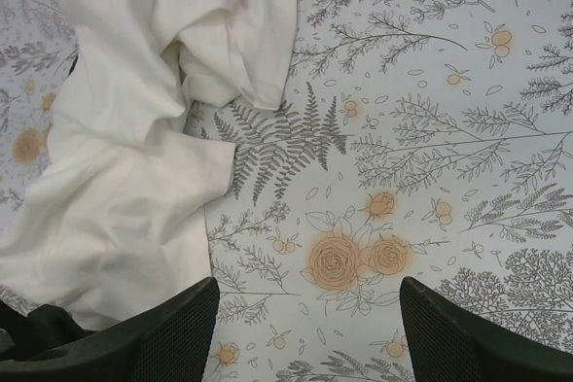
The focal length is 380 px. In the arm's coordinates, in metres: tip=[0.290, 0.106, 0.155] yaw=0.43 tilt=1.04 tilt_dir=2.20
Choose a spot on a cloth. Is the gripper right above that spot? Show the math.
Cloth: pixel (107, 240)
Going straight down, the gripper lands at: (371, 287)
Gap right in the picture ≈ -0.206 m
Gap up in the picture ≈ 0.037 m
Picture right, in the arm's axes = (cos(yaw), sin(yaw)) = (cos(0.43), sin(0.43)) = (0.909, 0.417)
Picture up, in the arm's axes = (-sin(yaw), cos(yaw)) = (-0.417, 0.909)
Move = gap right × picture right + gap up × picture up = -0.206 × (0.909, 0.417) + 0.037 × (-0.417, 0.909) = (-0.203, -0.052) m
Target = tip + move = (0.290, 0.106) + (-0.203, -0.052) = (0.087, 0.054) m
Distance to move = √((-0.203)² + (-0.052)²) = 0.210 m
Lined up (within 0.02 m)? 0.210 ≥ 0.02, so no
